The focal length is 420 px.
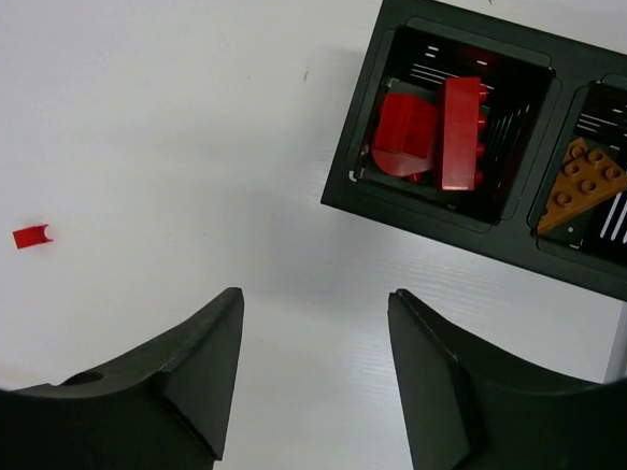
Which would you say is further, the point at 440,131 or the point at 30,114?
the point at 30,114

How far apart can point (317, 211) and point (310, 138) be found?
5.8 centimetres

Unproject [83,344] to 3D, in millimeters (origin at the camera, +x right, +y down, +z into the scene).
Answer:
(-210, 100, 388)

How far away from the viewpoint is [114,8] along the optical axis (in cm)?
34.5

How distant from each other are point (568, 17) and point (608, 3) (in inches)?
1.09

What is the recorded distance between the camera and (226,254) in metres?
0.358

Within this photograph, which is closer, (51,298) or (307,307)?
(307,307)

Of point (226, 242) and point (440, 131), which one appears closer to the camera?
point (440, 131)

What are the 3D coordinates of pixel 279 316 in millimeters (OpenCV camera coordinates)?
(-29, 69, 359)

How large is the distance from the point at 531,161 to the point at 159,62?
293 mm

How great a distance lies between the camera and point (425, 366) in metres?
0.100

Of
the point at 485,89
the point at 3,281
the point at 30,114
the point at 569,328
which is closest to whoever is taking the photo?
the point at 485,89

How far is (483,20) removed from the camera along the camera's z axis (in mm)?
191

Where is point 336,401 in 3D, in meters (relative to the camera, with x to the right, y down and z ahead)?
(0.019, 0.143, 0.362)

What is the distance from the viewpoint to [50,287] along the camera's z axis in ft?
1.264

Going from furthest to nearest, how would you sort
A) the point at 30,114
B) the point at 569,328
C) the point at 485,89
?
the point at 30,114 > the point at 569,328 > the point at 485,89

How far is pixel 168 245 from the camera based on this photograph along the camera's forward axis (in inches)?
14.35

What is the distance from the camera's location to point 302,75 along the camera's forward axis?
331 millimetres

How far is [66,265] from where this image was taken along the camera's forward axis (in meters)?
0.380

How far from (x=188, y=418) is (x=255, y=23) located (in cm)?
31.9

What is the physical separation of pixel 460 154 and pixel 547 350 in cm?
19.7

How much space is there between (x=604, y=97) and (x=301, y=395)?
30.4cm

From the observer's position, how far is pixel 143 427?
65 millimetres
